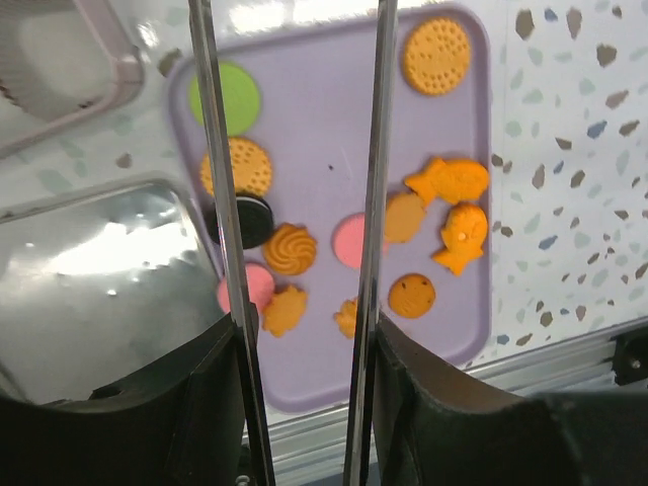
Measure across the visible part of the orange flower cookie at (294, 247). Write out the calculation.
True size ≈ 3.7 cm
Opposite edges: (273, 269), (308, 233)
Size in pixels = √((308 − 273)² + (269 − 233)²) = 50 px
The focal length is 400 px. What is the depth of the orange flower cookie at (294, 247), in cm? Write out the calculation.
Depth = focal length × true size / size in pixels = 400 × 3.7 / 50 = 29.6 cm
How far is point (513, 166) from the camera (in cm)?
32.2
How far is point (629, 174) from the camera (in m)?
0.35
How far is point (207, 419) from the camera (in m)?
0.08
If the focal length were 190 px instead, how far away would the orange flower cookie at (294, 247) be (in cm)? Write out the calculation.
Depth = focal length × true size / size in pixels = 190 × 3.7 / 50 = 14.1 cm
